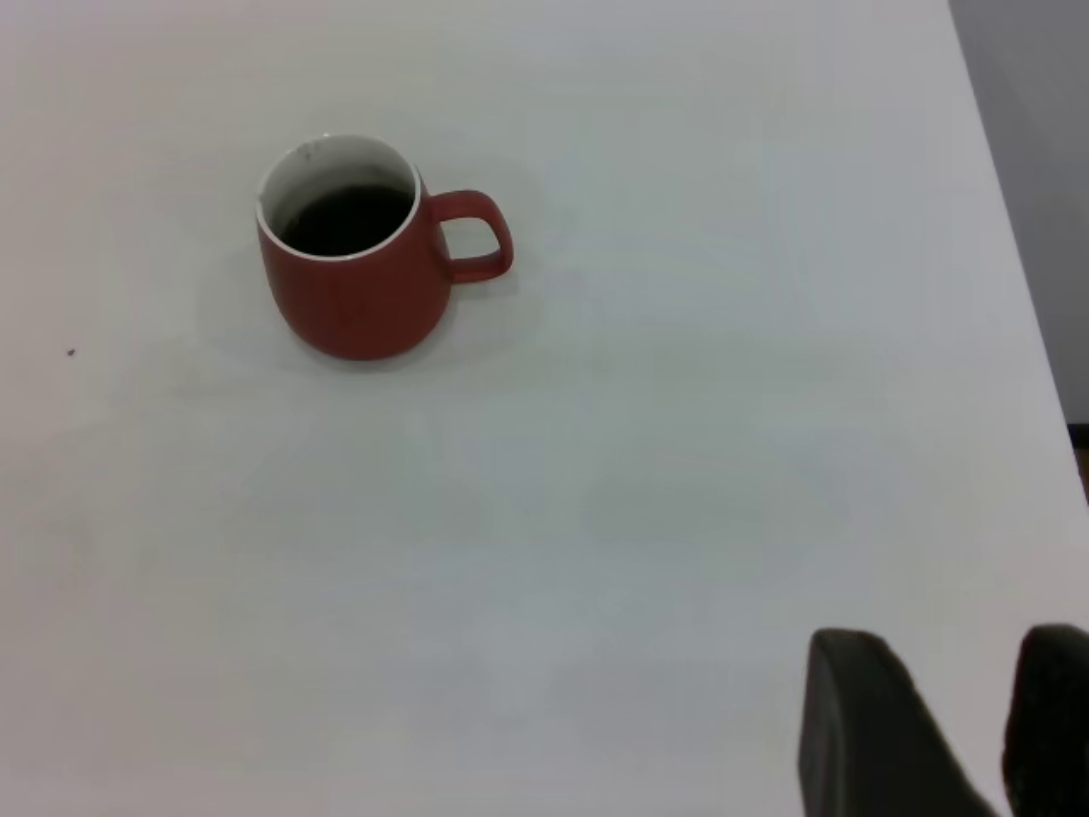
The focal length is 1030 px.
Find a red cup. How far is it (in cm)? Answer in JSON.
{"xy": [368, 305], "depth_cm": 52.0}
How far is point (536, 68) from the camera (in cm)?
69.7
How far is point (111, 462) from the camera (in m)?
0.55
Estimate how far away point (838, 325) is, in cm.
59.4
